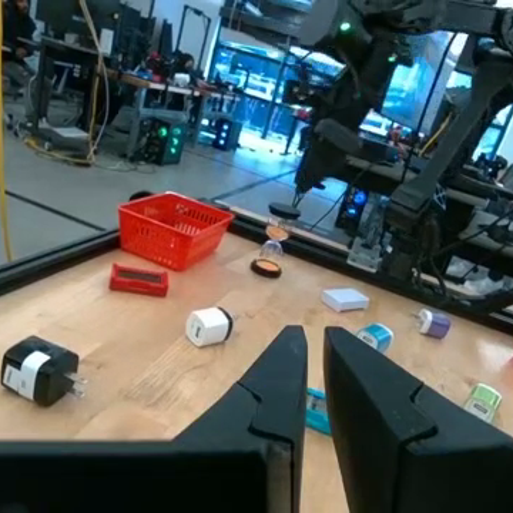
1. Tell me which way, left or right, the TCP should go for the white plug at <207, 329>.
Left.
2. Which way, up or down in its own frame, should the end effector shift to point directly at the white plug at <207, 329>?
Down.
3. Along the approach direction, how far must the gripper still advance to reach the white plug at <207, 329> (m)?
0.287 metres.
